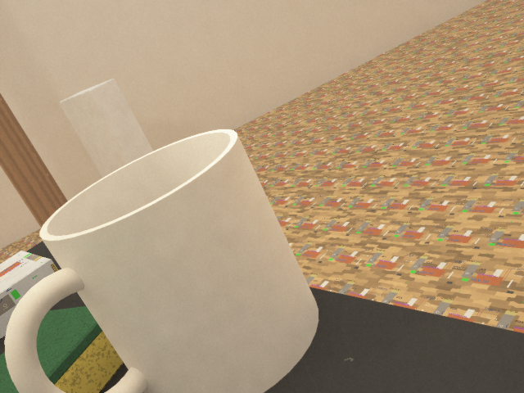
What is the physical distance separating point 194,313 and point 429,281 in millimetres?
1236

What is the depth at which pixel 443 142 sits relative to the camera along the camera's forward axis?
2054 mm

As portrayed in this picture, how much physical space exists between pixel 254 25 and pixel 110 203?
3.68 m

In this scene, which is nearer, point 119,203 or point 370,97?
point 119,203

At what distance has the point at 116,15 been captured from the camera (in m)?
3.46

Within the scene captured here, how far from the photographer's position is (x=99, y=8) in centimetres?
341.8

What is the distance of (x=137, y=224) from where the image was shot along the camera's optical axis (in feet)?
0.57

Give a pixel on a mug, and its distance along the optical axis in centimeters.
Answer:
[175, 275], 18.2 centimeters

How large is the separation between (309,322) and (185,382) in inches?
2.25

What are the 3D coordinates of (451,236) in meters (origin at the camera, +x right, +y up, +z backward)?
(0.533, -0.112, -1.461)

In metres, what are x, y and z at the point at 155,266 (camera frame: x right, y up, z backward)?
(-0.037, -0.024, -0.180)

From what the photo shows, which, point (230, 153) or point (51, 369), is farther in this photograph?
point (51, 369)

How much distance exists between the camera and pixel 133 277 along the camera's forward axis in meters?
0.18

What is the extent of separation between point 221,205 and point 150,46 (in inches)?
142.08

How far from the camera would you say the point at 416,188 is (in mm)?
1804

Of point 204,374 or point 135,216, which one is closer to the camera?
point 135,216

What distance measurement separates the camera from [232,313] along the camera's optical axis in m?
0.19

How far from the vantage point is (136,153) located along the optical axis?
2321 millimetres
